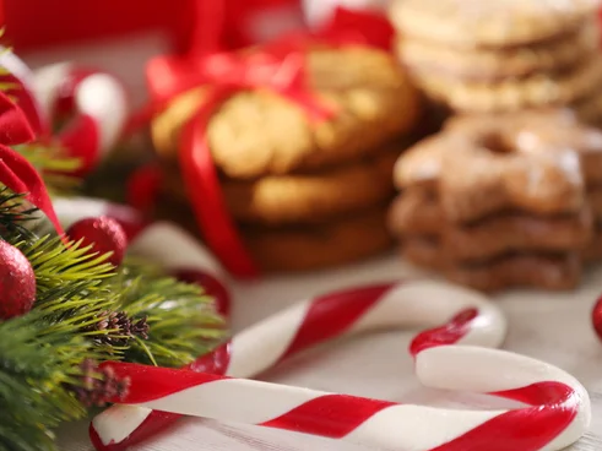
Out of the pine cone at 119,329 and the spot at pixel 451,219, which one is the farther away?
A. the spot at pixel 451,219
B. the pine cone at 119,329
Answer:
A.
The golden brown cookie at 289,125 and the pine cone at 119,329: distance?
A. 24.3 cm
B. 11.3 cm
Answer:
B.
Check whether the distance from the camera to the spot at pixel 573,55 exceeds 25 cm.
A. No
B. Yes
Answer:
B.
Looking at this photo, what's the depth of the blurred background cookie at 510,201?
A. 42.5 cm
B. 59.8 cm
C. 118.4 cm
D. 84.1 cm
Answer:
A.
